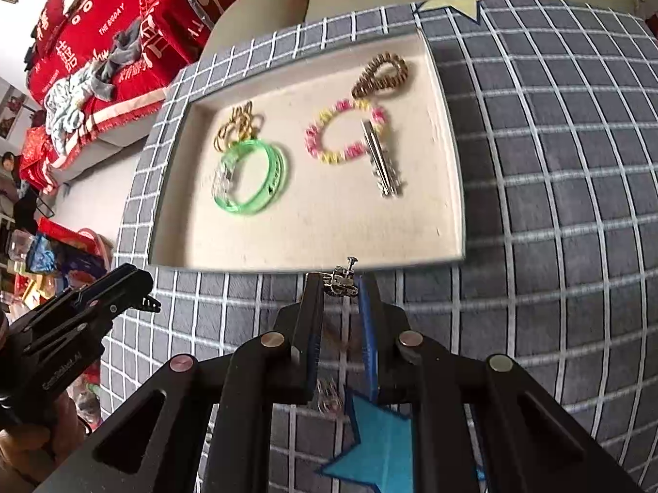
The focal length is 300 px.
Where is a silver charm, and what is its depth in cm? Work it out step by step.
Position in the image: (385, 173)
Edge pixels: (364, 120), (393, 196)
Apparent size = √((393 - 364)² + (196 - 120)²) = 81 px
Actual size ≈ 6.6 cm
Depth = focal length × actual size / apparent size = 300 × 6.6 / 81 = 24.4 cm
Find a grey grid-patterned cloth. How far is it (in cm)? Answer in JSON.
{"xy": [560, 133], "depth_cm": 18.9}
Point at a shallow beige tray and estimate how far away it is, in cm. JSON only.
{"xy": [328, 214], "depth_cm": 23.8}
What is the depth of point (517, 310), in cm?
16.5
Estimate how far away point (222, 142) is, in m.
0.32
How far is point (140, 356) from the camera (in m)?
0.27
